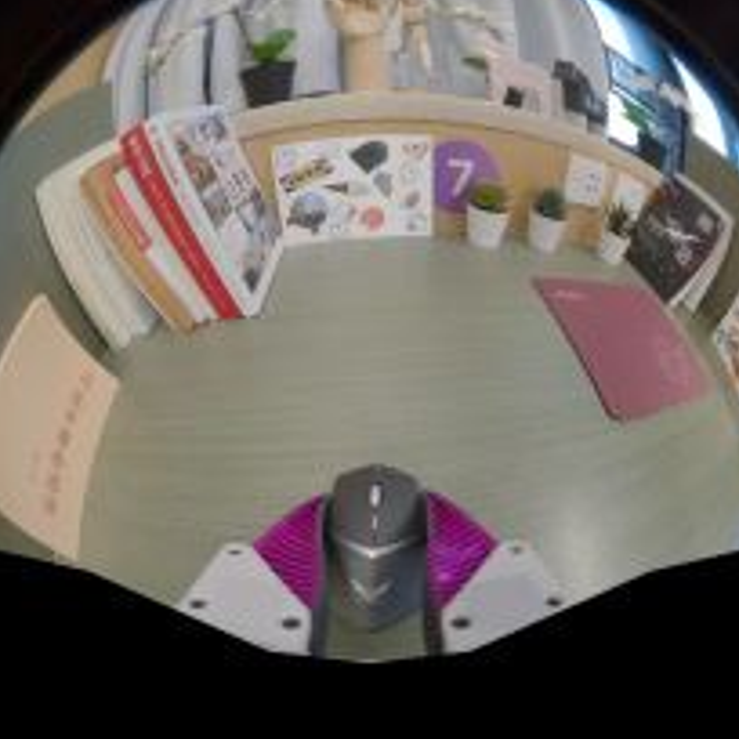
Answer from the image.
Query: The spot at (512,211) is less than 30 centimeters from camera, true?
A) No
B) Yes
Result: A) No
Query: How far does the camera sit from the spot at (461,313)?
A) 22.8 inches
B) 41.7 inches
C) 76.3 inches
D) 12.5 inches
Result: D) 12.5 inches
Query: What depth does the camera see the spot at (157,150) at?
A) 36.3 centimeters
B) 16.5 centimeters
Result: B) 16.5 centimeters
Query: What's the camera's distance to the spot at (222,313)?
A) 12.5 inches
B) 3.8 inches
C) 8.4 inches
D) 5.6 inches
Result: A) 12.5 inches
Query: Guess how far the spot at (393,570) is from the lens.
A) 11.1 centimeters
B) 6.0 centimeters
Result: A) 11.1 centimeters
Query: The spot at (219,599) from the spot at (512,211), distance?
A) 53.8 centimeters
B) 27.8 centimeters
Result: A) 53.8 centimeters
